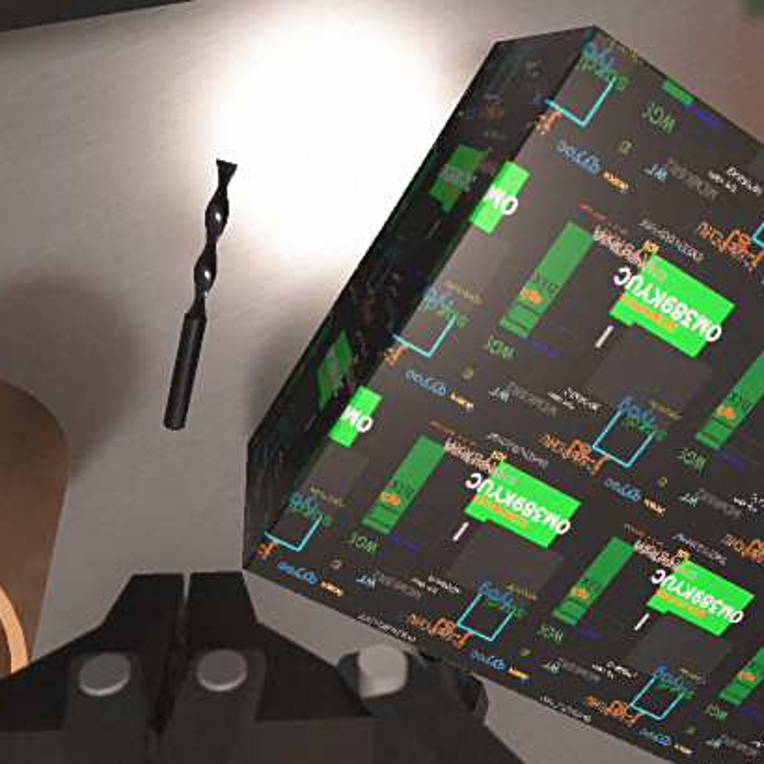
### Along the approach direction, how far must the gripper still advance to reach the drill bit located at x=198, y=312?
11.8 centimeters from the fingertips.

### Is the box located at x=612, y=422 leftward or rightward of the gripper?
Confirmed: right.

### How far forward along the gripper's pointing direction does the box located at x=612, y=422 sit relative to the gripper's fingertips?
Something like 6.3 centimeters.

